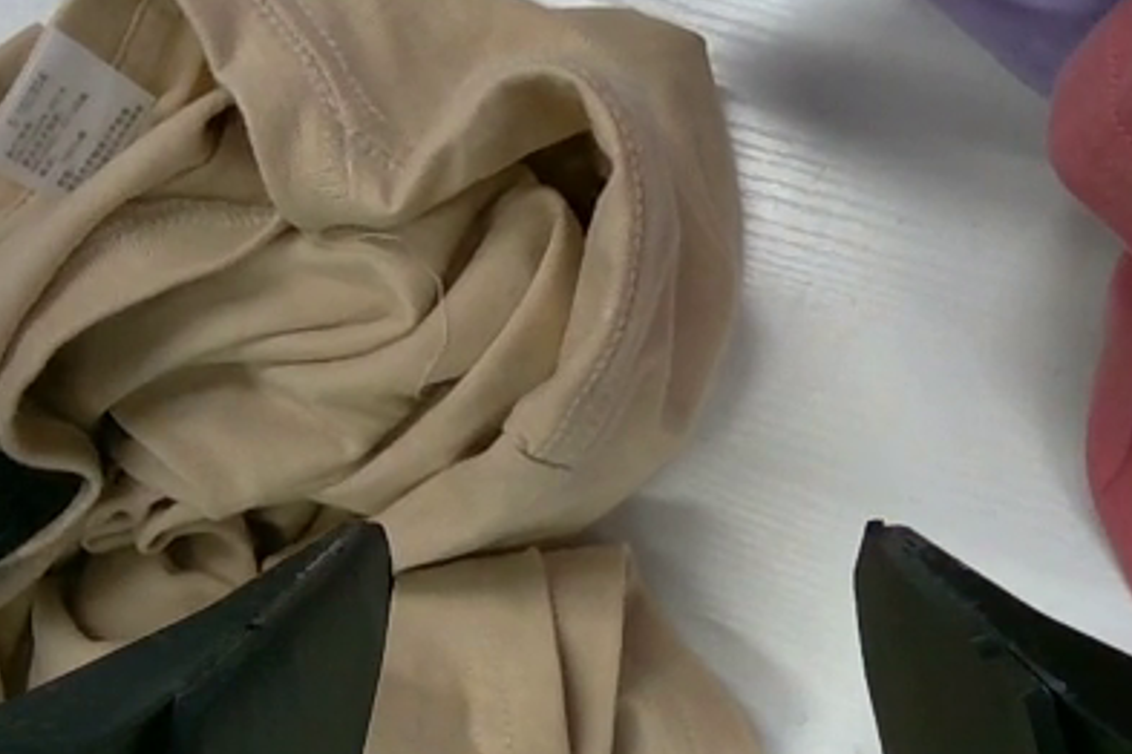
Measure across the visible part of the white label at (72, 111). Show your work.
Real size: about 2.8 cm
Endpoints: (31, 184), (101, 62)
Size in the image = sqrt((101 - 31)^2 + (184 - 62)^2) = 141 px
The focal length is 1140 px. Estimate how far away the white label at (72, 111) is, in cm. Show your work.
Distance from the camera = focal length * real size / size in the image = 1140 * 2.8 / 141 = 22.6 cm
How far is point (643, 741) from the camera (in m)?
0.254
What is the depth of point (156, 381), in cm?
22.7
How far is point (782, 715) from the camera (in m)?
0.283
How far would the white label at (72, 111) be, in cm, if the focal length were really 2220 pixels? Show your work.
Distance from the camera = focal length * real size / size in the image = 2220 * 2.8 / 141 = 44.1 cm
